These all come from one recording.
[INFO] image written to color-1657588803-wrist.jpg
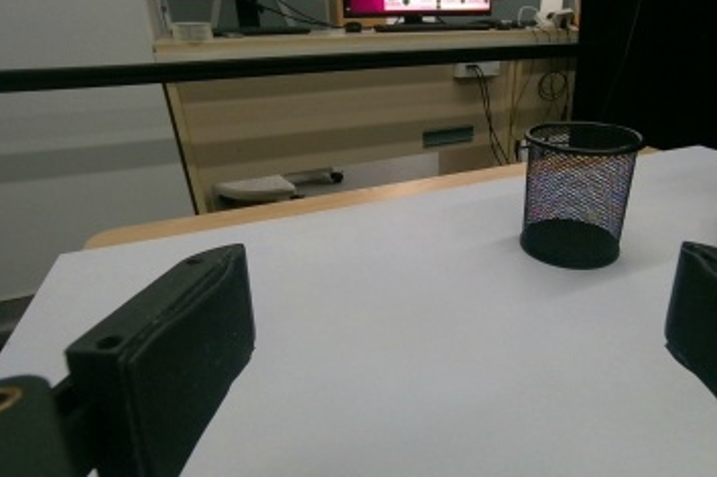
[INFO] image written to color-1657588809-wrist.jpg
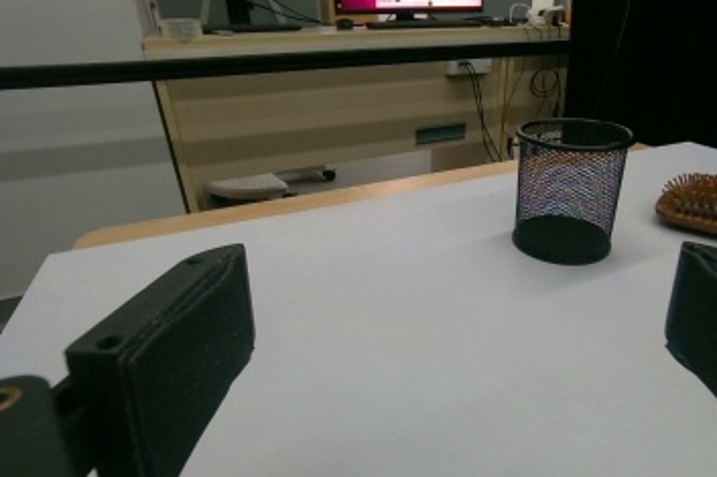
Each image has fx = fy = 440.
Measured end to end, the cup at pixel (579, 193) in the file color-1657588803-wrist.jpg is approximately 126 millimeters.
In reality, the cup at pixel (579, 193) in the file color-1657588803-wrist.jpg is 77 millimeters wide.
